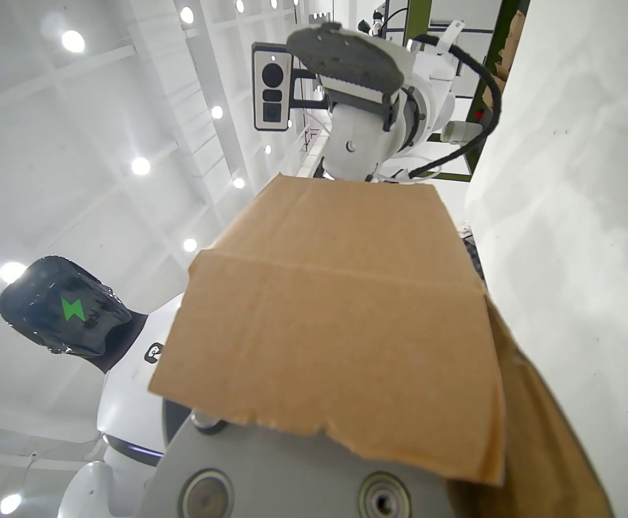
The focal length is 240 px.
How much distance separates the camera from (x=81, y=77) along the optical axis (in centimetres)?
290.7

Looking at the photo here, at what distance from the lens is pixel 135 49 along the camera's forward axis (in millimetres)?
3287

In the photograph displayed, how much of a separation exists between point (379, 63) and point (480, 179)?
48.2 centimetres

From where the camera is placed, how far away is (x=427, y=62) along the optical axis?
0.700ft

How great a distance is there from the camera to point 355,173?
185 millimetres

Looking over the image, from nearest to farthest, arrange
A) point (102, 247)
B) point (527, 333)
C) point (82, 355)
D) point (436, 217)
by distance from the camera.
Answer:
point (436, 217) → point (527, 333) → point (82, 355) → point (102, 247)

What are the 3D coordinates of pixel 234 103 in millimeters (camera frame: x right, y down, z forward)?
(-1425, -2776, 4377)

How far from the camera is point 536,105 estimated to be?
0.906ft

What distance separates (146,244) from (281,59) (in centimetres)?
469.9

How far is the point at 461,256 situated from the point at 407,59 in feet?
0.30

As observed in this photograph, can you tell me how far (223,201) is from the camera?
483.8 cm

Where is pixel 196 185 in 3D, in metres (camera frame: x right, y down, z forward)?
(-2.167, -1.218, 4.469)

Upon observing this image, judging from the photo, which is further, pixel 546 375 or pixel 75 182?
pixel 75 182

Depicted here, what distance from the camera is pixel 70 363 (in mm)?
2929

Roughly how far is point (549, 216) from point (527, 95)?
7.28 inches

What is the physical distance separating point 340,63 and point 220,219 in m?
5.01

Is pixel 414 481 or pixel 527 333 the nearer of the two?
pixel 414 481

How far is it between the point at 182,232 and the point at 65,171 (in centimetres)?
186.2

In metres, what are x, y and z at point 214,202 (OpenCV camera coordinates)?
(-1.869, -0.921, 4.623)

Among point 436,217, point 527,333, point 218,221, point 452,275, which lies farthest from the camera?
point 218,221

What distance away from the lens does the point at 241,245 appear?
70 mm

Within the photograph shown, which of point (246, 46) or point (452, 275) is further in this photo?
point (246, 46)

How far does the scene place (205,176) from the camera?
14.331ft
